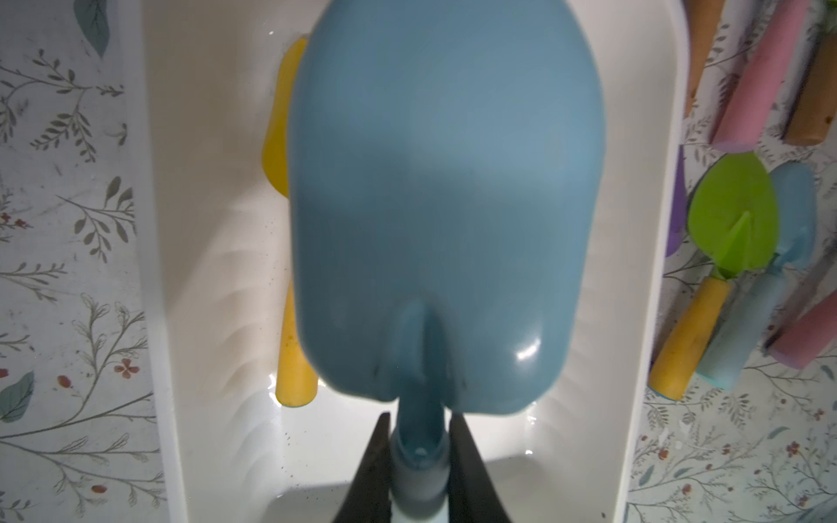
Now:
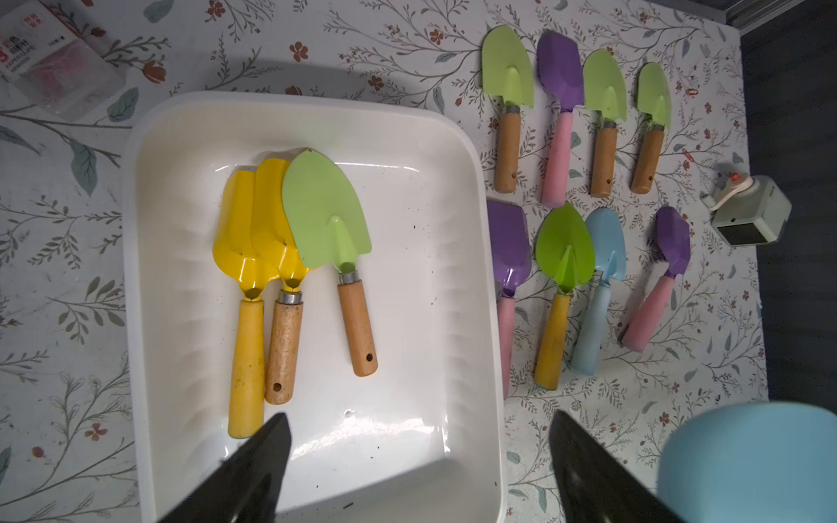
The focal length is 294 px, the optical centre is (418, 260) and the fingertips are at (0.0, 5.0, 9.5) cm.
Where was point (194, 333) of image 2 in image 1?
[238, 268]
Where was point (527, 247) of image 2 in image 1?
[686, 207]
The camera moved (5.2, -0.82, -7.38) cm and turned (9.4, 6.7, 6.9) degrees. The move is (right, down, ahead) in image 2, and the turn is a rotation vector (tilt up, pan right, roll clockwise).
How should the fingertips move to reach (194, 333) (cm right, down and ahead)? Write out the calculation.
In image 1: (238, 268)
Lens distortion: small, but non-square pixels can throw off triangulation
Estimated depth ≈ 22.6 cm
Right of the camera ≈ -17.2 cm
Down from the camera ≈ 5.2 cm
From the fingertips = (right, down, depth) - fingertips = (-17.2, 5.2, 22.6) - (0.0, 5.0, 9.5) = (-17.2, 0.2, 13.1) cm
Would closing now pinch that exact spot? no
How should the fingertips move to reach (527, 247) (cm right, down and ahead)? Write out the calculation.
In image 1: (686, 207)
Lens distortion: small
With the camera's turn undone = (686, 207) rotated by (-9.4, -6.7, -6.9) degrees = (620, 232)
Parallax in x = 620 - 527 = 93 px
Pixels from centre = 620 - 418 = 202 px
Depth = (focal length · move right - pixels from centre · move ahead) / parallax = (294 · 5.2 - 202 · (-7.38)) / 93 = (1528.8 - (-1490.76)) / 93 = 3019.56 / 93 = 32.5 cm
Right of the camera = (x - centre x) · depth / focal length = (527 - 418) · 32.5 / 294 = 12.0 cm
Down from the camera = (y - centre y) · depth / focal length = (247 - 260) · 32.5 / 294 = -1.4 cm
From the fingertips = (right, down, depth) - fingertips = (12.0, -1.4, 32.5) - (0.0, 5.0, 9.5) = (12.0, -6.4, 23.0) cm
Would closing now pinch that exact spot? no
